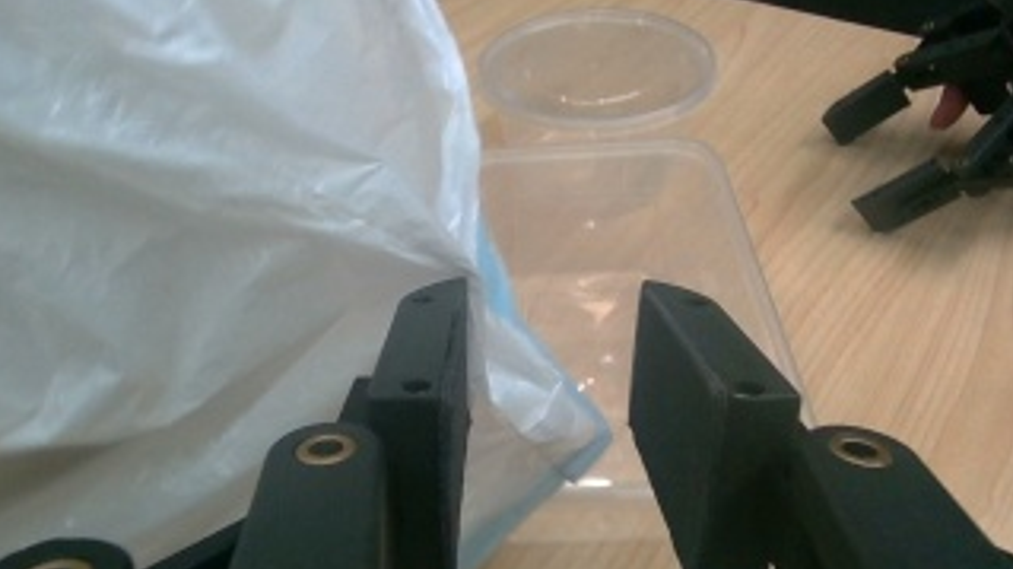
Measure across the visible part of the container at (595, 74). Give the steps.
Physical size ≈ 11.7 cm
Edge pixels: (480, 81), (715, 69)
Size in the image = √((715 − 480)² + (81 − 69)²) = 235 px
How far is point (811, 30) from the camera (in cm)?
48.5
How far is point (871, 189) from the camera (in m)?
0.331
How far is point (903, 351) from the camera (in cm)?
29.3
